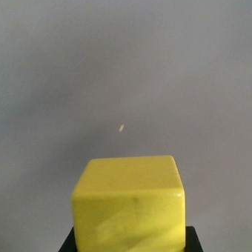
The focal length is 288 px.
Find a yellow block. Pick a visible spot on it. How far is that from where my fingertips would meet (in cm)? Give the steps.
Where the fingertips would meet: pixel (134, 238), depth ≈ 16.4 cm
Yellow block: pixel (129, 221), depth ≈ 12.4 cm
Ahead = object depth - fingertip depth = 12.4 - 16.4 = -4.0 cm
Right of the fingertips ≈ 0.1 cm
Down from the fingertips ≈ -2.2 cm
Distance = √(ahead² + right² + down²) = √((-4.0)² + 0.1² + (-2.2)²) = 4.6 cm
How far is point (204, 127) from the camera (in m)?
0.374
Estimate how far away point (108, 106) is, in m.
0.346
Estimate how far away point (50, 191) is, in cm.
39.6
